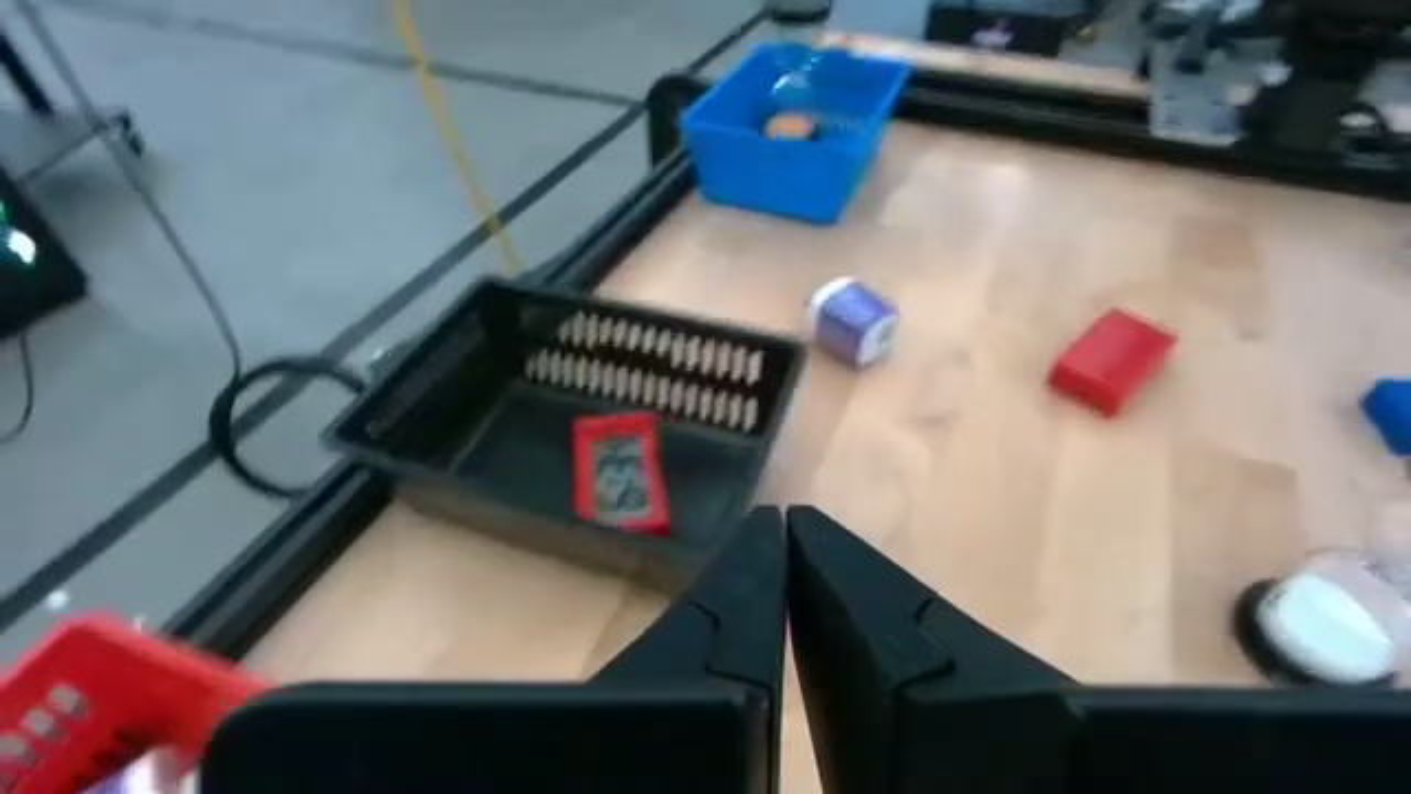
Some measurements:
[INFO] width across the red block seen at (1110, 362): 1.4 in
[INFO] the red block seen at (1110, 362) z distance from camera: 13.1 in
